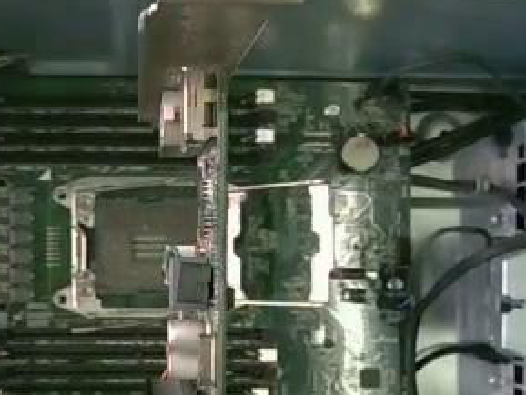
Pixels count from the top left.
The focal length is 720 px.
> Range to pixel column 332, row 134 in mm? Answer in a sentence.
The distance between the lens and pixel column 332, row 134 is 407 millimetres.
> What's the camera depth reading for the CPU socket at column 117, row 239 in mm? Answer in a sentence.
The CPU socket at column 117, row 239 is at a depth of 377 millimetres.
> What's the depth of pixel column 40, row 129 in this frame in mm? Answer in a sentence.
Looking through the camera, pixel column 40, row 129 is about 376 millimetres away.
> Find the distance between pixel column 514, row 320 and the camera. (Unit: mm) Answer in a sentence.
The scene depth at pixel column 514, row 320 is 330 millimetres.
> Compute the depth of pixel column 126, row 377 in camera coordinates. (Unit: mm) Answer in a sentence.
Pixel column 126, row 377 sits 370 millimetres from the camera.
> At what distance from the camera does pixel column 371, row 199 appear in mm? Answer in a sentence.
The scene depth at pixel column 371, row 199 is 408 millimetres.
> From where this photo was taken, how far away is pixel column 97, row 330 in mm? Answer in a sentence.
Pixel column 97, row 330 sits 370 millimetres from the camera.
